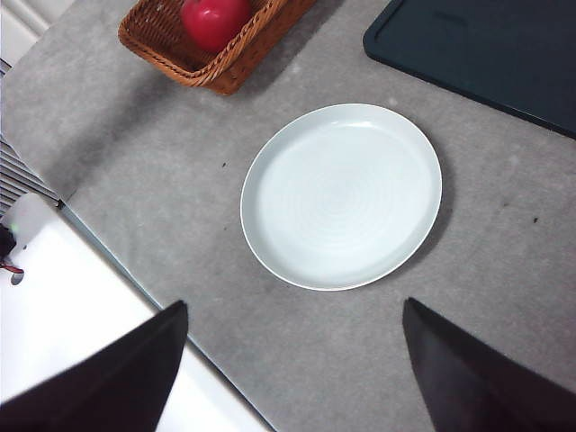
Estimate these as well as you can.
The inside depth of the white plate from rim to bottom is 1.4 centimeters.
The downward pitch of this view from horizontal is 59°.
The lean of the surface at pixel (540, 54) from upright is 89°.
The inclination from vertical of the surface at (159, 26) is 18°.
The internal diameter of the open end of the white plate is 17.6 centimeters.
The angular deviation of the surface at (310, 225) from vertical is 89°.
